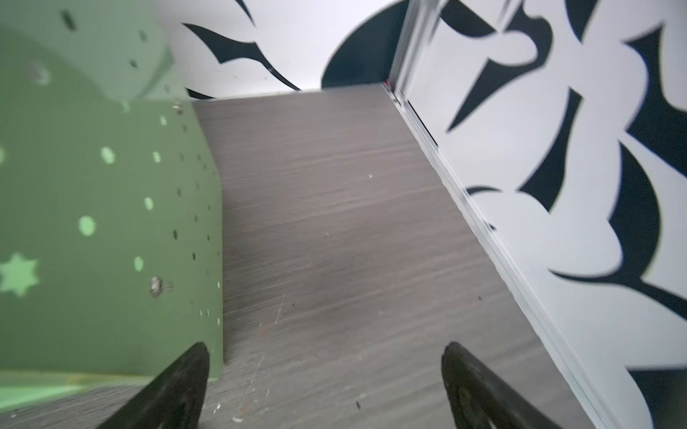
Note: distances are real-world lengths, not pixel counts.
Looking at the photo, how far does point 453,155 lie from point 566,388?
302 mm

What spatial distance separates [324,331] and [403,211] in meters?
0.163

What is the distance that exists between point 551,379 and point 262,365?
25.8cm

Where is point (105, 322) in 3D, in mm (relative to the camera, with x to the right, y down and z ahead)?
(-75, 34, 81)

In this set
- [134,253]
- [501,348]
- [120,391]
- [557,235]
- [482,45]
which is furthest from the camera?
[482,45]

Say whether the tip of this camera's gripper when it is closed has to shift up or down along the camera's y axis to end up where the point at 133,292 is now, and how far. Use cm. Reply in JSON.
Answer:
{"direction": "up", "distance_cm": 2.1}

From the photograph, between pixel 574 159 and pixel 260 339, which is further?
pixel 574 159

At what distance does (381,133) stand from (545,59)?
19.3 centimetres

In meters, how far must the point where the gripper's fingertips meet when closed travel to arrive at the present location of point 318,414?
0.136

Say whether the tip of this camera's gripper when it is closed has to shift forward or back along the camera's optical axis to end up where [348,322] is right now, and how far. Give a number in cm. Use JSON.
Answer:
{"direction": "forward", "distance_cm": 13.2}

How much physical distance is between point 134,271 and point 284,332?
14.6 centimetres

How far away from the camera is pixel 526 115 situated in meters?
0.277

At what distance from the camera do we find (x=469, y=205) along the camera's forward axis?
0.373 m

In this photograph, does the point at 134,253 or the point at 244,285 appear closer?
the point at 134,253

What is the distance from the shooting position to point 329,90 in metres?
0.422

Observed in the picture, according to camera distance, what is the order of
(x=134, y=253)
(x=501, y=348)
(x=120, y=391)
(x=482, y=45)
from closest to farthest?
(x=134, y=253) → (x=120, y=391) → (x=501, y=348) → (x=482, y=45)

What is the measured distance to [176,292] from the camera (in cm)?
13.6

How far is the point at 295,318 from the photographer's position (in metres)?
0.224

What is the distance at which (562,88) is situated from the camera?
24.1 centimetres

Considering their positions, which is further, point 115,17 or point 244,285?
point 244,285

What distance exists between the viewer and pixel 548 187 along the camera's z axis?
26.8cm

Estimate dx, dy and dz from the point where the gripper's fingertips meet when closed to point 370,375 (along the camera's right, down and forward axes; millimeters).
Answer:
(37, 77, 112)

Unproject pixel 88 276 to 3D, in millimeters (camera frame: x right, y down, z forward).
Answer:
(-77, 18, 77)

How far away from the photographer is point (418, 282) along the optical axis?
0.830 feet

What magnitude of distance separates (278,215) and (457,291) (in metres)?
0.210

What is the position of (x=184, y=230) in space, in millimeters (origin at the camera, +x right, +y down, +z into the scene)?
(-96, 9, 160)

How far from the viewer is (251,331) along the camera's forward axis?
0.707 ft
